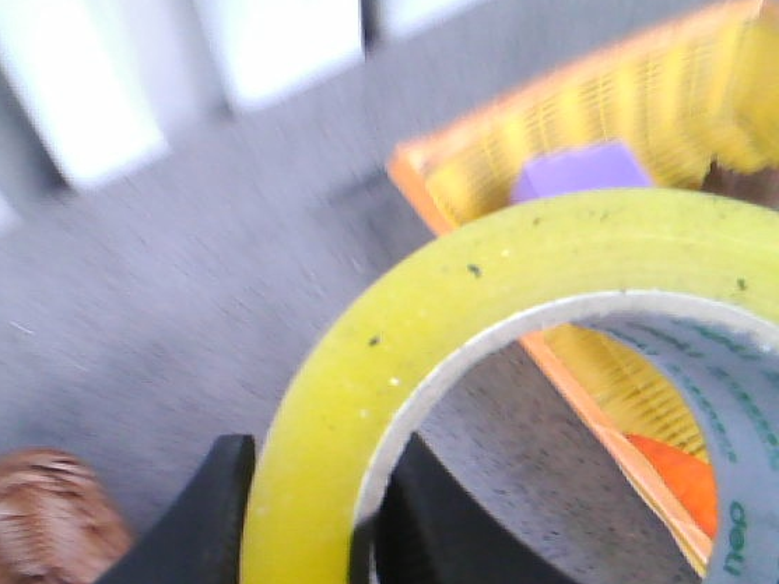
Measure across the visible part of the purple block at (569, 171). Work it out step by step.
Physical size ≈ 6.6 cm
Edge pixels: (519, 177), (638, 163)
Size in pixels = √((638 − 519)² + (177 − 163)²) = 120 px
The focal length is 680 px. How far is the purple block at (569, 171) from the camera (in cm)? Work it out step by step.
Distance = focal length × physical size / size in pixels = 680 × 6.6 / 120 = 37.4 cm
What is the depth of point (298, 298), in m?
0.44
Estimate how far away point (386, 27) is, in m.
0.53
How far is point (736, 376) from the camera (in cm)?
11.6
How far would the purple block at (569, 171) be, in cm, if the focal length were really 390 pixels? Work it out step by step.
Distance = focal length × physical size / size in pixels = 390 × 6.6 / 120 = 21.4 cm
